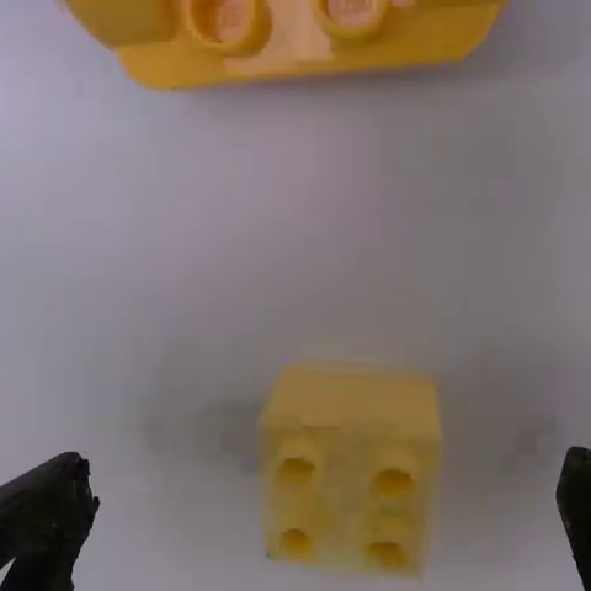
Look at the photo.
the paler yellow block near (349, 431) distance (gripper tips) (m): 0.02
